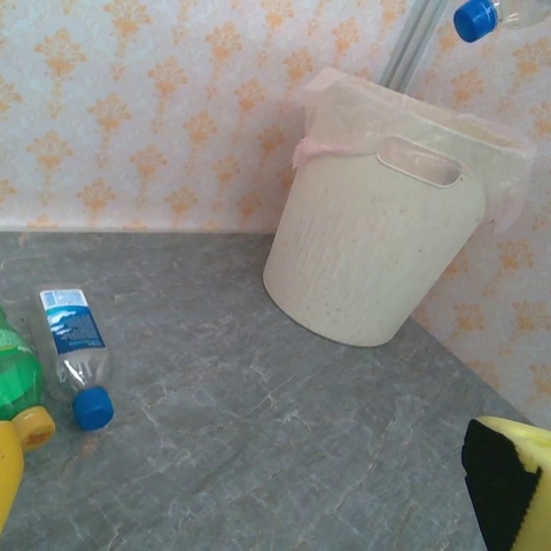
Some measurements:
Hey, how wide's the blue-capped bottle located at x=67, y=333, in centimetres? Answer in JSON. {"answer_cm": 5.4}
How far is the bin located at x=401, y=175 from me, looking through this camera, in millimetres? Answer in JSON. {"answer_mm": 483}
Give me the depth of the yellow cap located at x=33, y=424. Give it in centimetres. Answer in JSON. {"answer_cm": 32.5}
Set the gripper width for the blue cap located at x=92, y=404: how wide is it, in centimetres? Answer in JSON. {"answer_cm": 2.9}
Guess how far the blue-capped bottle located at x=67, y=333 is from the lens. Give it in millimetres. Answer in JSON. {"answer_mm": 394}
